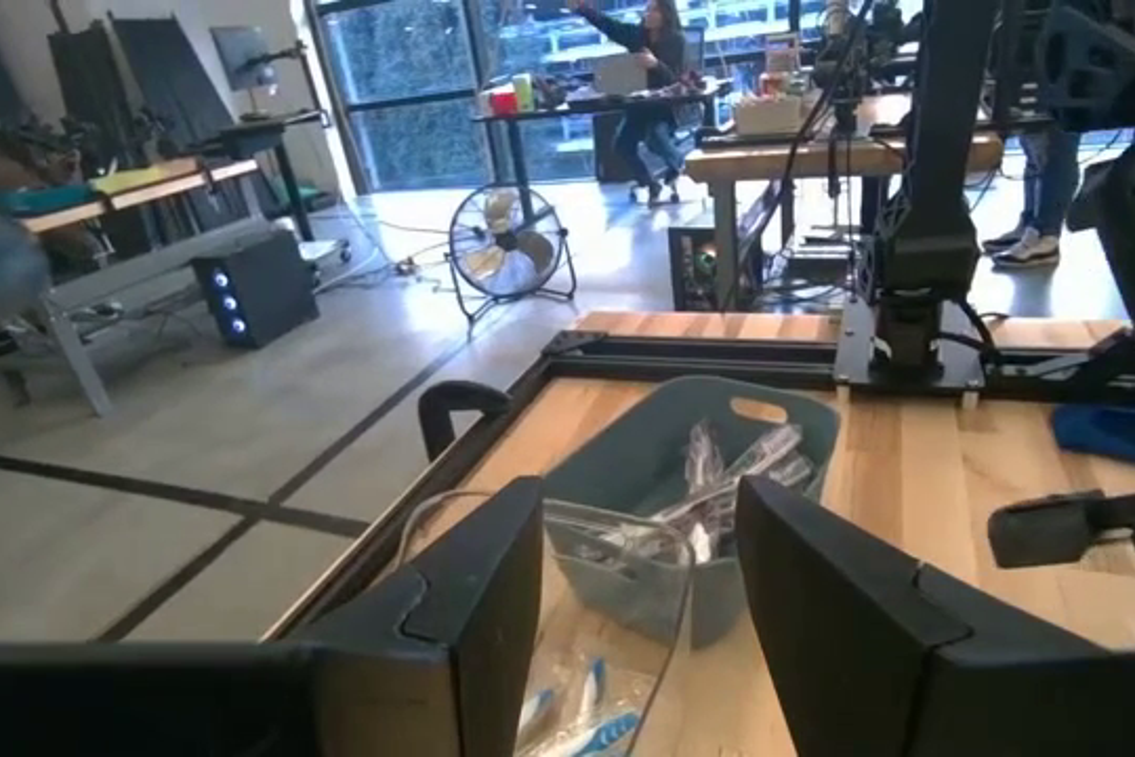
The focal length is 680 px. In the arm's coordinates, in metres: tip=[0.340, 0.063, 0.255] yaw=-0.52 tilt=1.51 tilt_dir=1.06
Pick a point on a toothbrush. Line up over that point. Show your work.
Toothbrush: at (629, 722)
Where the gripper would land: below the picture
Gap right in the picture ≈ -0.025 m
Gap up in the picture ≈ 0.174 m
Picture right, in the arm's axes = (cos(yaw), sin(yaw)) = (cos(-0.52), sin(-0.52)) = (0.868, -0.497)
Picture up, in the arm's axes = (-sin(yaw), cos(yaw)) = (0.497, 0.868)
Move = gap right · picture right + gap up · picture up = -0.025 · (0.868, -0.497) + 0.174 · (0.497, 0.868) = (0.065, 0.163) m
New position = tip + move = (0.340, 0.063) + (0.065, 0.163) = (0.405, 0.226) m
Distance to move = √(0.065² + 0.163²) = 0.175 m
Already lined up (within 0.02 m)? 0.175 ≥ 0.02, so no
